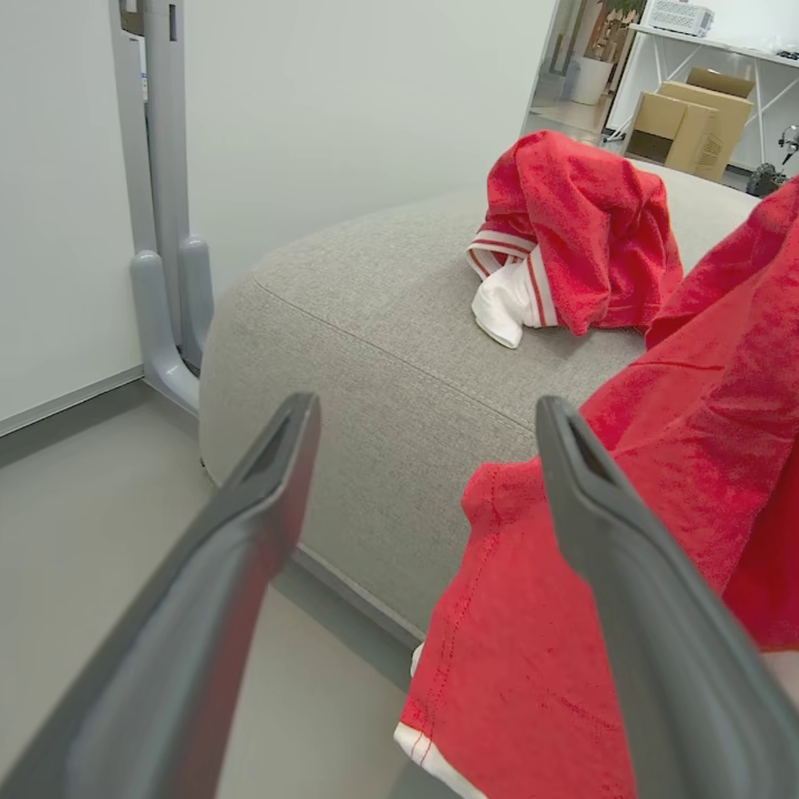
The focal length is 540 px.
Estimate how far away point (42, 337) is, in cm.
59.7
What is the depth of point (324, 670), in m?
0.524
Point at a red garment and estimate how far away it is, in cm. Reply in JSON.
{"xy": [575, 218], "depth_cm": 35.7}
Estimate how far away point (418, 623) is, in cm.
44.6
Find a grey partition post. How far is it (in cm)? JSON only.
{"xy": [171, 259], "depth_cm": 69.5}
